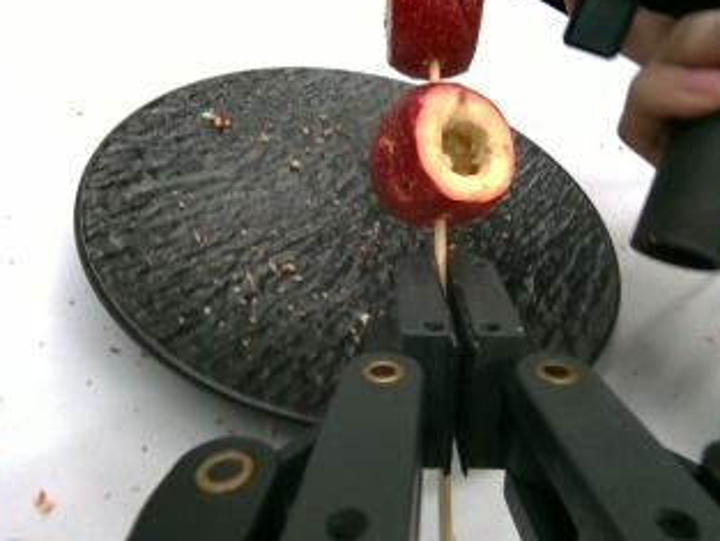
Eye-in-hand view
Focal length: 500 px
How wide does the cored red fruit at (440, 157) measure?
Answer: 2.7 centimeters
